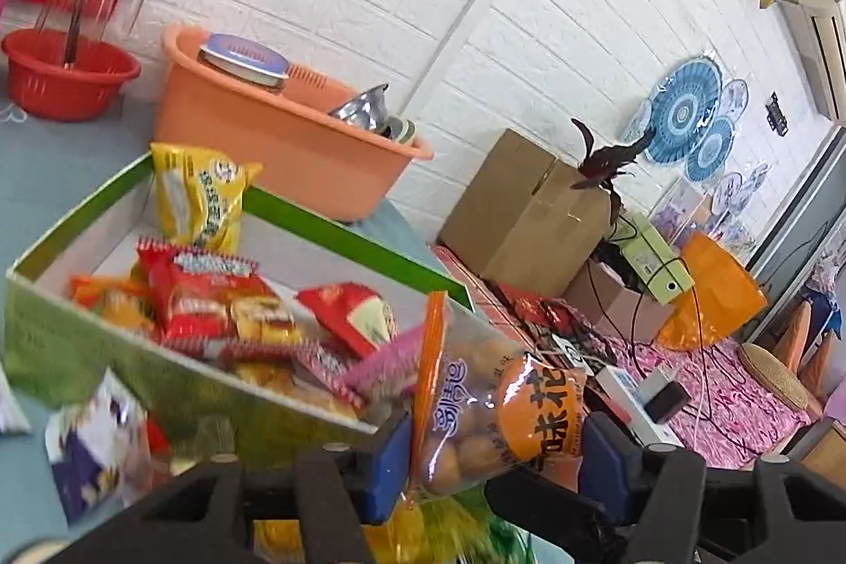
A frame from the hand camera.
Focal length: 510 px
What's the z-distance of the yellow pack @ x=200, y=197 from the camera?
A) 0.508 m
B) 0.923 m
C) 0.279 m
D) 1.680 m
C

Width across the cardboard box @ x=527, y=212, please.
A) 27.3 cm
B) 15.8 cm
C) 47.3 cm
A

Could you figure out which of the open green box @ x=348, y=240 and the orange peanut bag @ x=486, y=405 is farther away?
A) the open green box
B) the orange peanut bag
A

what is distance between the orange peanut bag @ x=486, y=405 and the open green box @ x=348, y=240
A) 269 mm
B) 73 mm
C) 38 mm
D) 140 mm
A

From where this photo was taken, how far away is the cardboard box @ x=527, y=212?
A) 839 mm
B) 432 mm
A

